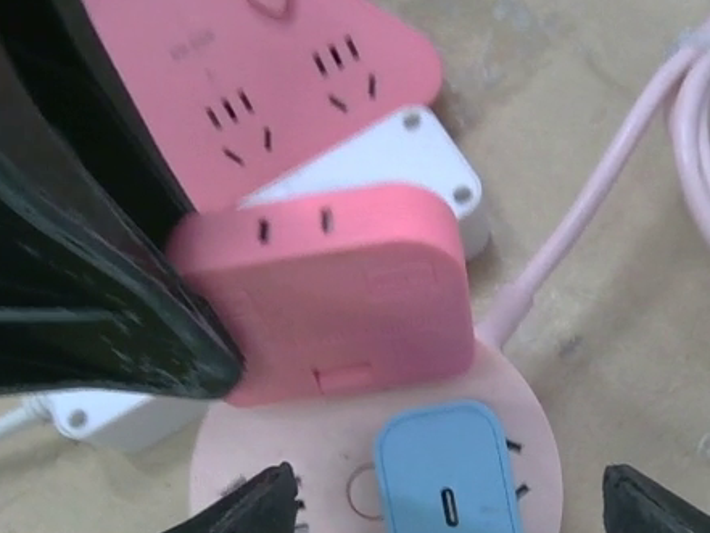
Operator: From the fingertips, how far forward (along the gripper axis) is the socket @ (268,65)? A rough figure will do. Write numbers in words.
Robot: Sixteen centimetres.
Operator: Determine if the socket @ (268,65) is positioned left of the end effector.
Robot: Yes.
